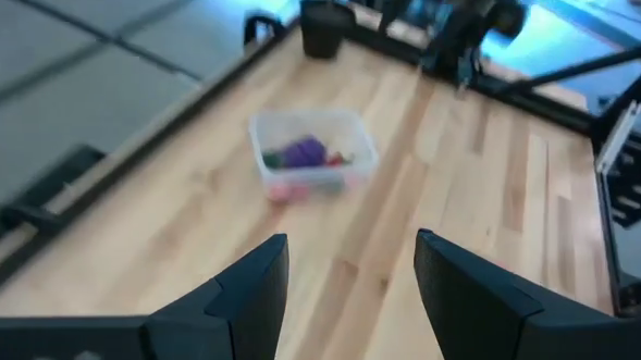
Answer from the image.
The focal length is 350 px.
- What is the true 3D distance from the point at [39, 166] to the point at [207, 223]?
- 137.2 centimeters.
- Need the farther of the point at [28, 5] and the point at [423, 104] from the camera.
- The point at [28, 5].
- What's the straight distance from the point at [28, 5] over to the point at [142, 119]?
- 127.0 centimeters.
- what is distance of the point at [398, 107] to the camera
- 74.9 centimeters.
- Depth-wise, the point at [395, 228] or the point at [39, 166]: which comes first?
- The point at [395, 228].
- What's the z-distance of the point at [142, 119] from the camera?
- 170.0 centimeters.
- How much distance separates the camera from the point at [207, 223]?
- 48.7 centimeters.
